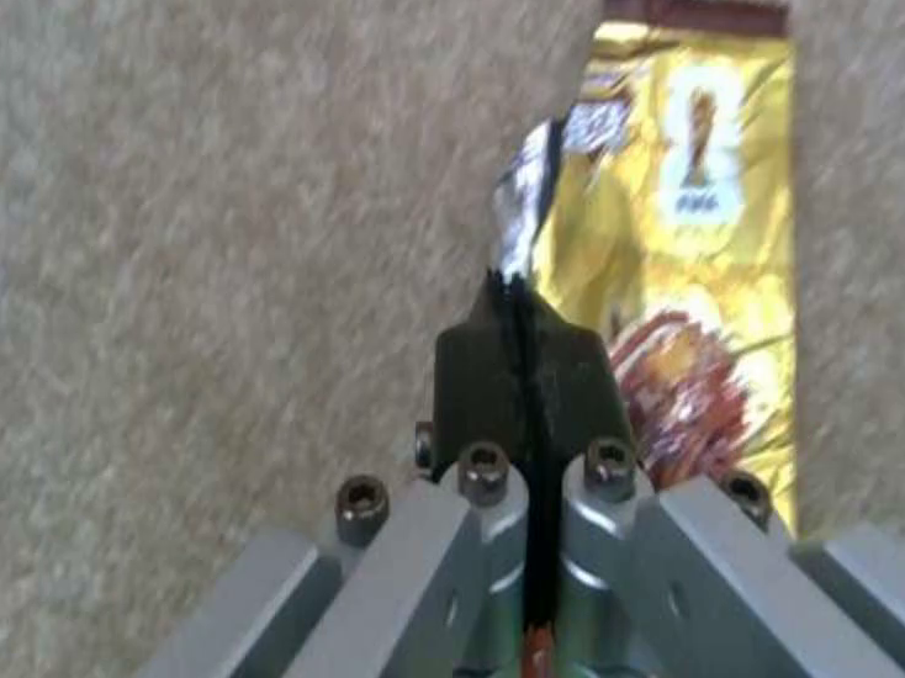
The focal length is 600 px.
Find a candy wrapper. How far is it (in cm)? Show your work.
Position in the image: (647, 206)
Endpoints: (499, 258), (792, 257)
Apparent size = √((792 - 499)² + (258 - 257)²) = 293 px
True size ≈ 6.9 cm
Distance from the camera = focal length × true size / apparent size = 600 × 6.9 / 293 = 14.1 cm
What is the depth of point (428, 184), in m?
0.164
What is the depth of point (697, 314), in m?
0.138
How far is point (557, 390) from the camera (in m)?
0.111
